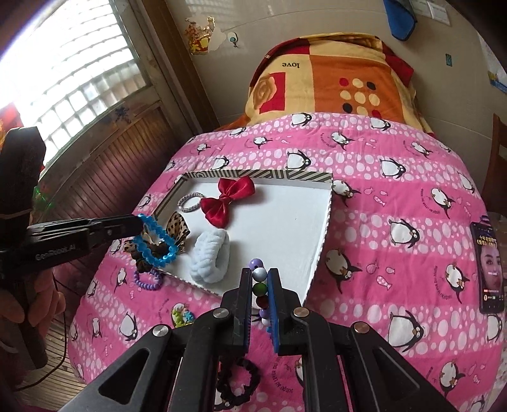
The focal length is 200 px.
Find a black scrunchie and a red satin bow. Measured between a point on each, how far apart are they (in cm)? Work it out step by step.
Black scrunchie: at (222, 381), depth ≈ 17.5 cm
Red satin bow: at (215, 209), depth ≈ 34.8 cm
Difference across the image ≈ 21.5 cm
Depth difference = 34.8 - 17.5 = 17.3 cm
Total distance = √(difference across the image² + depth difference²) = √(21.5² + 17.3²) = 27.6 cm
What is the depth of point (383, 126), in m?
0.334
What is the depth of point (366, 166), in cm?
31.4
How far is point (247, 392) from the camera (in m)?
0.149
